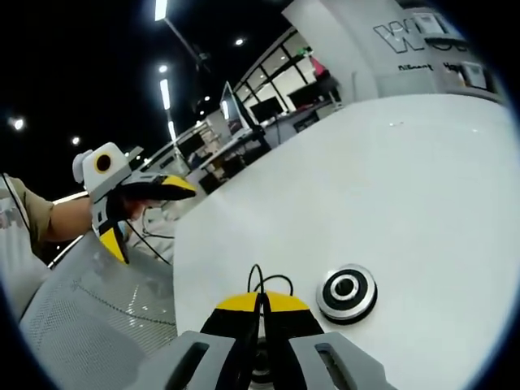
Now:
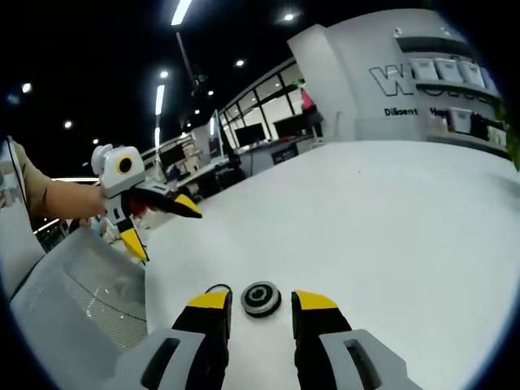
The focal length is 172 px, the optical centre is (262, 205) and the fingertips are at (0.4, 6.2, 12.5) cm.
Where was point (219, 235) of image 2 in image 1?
[247, 214]
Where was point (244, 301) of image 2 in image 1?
[323, 301]
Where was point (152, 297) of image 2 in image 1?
[182, 297]
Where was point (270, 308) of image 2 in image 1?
[366, 309]
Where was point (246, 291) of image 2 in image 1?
[323, 284]
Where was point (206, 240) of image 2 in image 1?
[235, 223]
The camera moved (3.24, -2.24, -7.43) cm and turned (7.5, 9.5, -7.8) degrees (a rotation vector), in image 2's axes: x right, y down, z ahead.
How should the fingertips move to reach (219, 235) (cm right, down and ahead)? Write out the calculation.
Match in image 1: (247, 214)
Lens distortion: small
Corrected for the turn = (247, 214) rotated by (-7.5, -9.5, 7.8) degrees = (214, 233)
Parallax in x = 214 - 219 = -5 px, too small to triangulate
Depth ≈ 35.8 cm
Right of the camera ≈ -9.1 cm
Down from the camera ≈ 6.3 cm
From the fingertips = (right, down, depth) - fingertips = (-9.1, 6.3, 35.8) - (0.4, 6.2, 12.5) = (-9.5, 0.1, 23.3) cm
Would the fingertips close on that exact spot? no
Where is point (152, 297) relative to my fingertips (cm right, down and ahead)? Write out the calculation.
Match in image 1: (182, 297)
Lens distortion: too large to triangulate
Depth ≈ 21.6 cm
Right of the camera ≈ -18.6 cm
Down from the camera ≈ 15.6 cm
From the fingertips = (right, down, depth) - fingertips = (-18.6, 15.6, 21.6) - (0.4, 6.2, 12.5) = (-19.0, 9.4, 9.1) cm
Would the fingertips close on that exact spot? no
